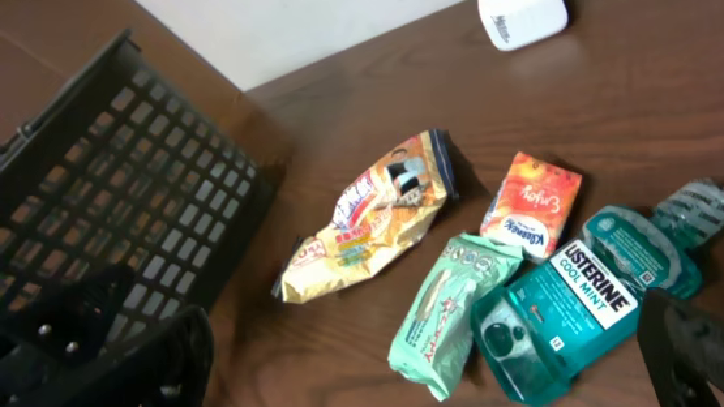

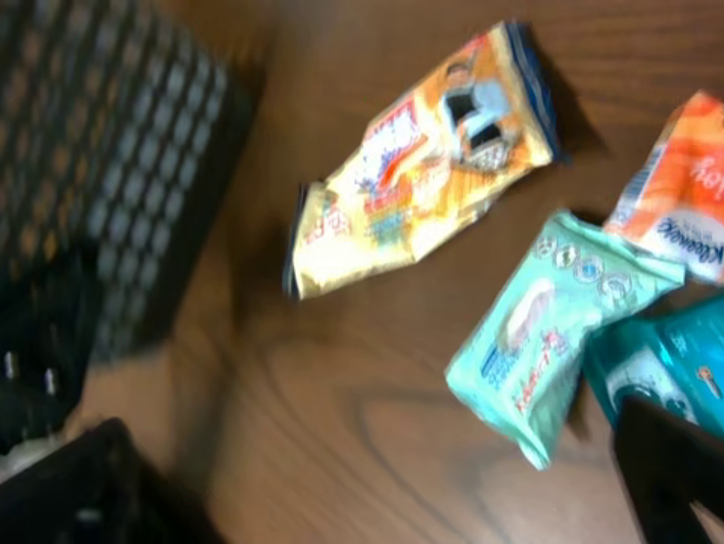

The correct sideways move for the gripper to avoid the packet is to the left.
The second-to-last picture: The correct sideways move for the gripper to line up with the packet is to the right.
